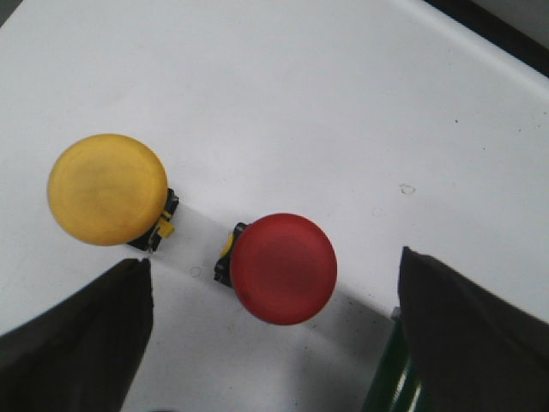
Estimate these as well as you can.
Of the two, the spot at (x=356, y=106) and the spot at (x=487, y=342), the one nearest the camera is the spot at (x=487, y=342).
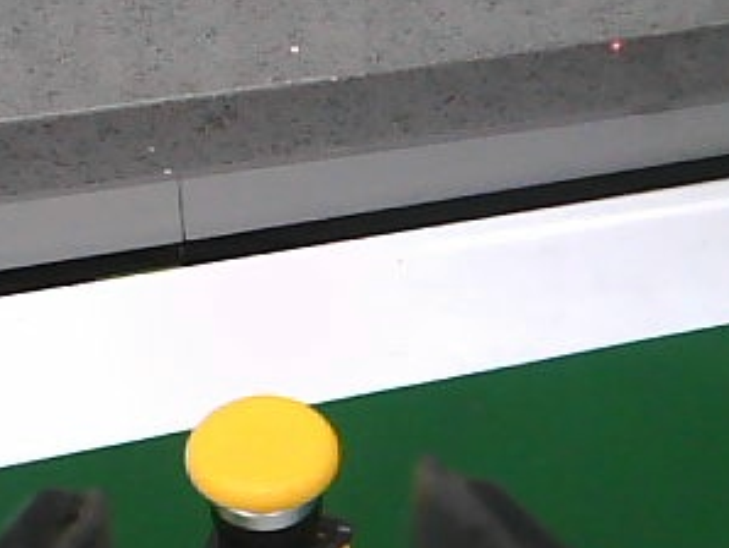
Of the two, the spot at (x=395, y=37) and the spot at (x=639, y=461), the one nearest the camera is the spot at (x=639, y=461).
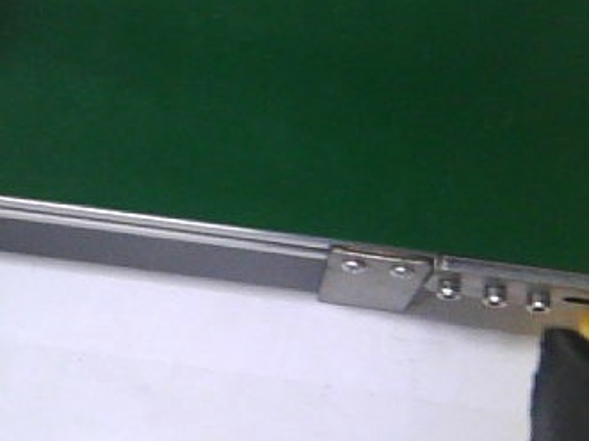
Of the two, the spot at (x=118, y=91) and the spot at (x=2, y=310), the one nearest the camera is the spot at (x=118, y=91).
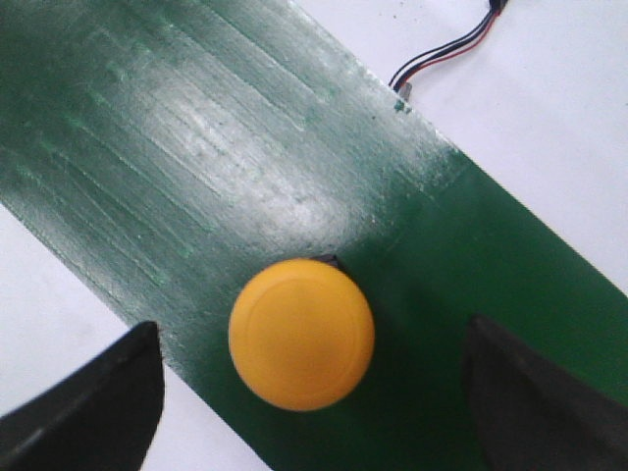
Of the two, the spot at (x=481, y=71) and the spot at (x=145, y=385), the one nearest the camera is the spot at (x=145, y=385).
